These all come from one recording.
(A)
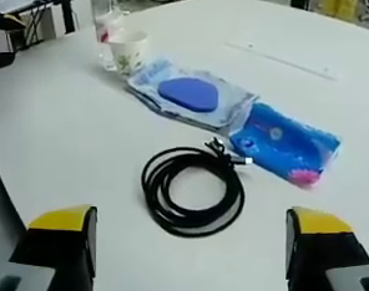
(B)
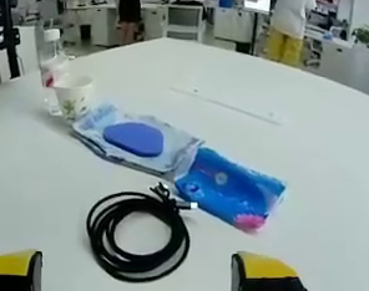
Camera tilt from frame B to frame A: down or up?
Down.

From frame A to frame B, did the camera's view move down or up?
Up.

